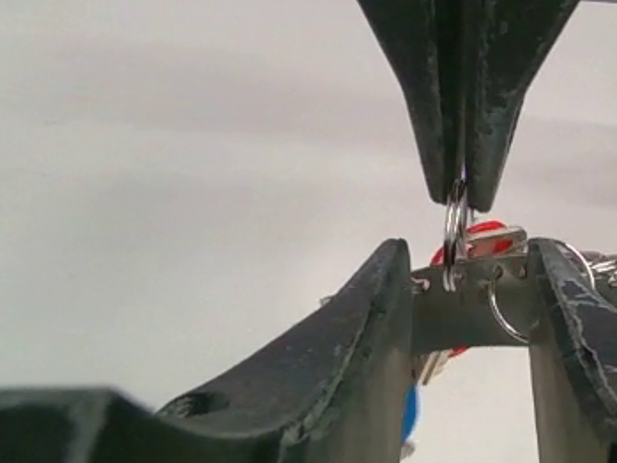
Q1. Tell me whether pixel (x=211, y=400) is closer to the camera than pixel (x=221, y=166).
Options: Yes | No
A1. Yes

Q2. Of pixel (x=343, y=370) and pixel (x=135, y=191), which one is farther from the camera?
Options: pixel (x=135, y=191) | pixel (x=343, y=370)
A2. pixel (x=135, y=191)

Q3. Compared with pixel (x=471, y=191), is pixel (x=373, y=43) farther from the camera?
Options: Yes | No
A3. Yes

